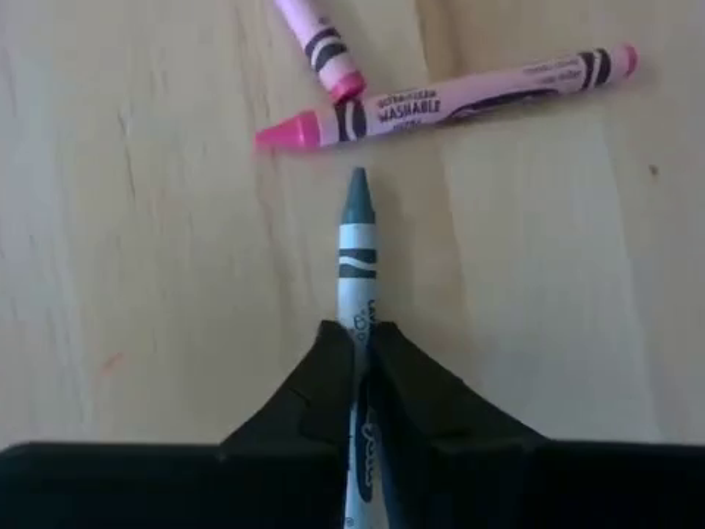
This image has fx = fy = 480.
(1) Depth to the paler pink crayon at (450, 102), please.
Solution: Looks like 9.2 centimeters.
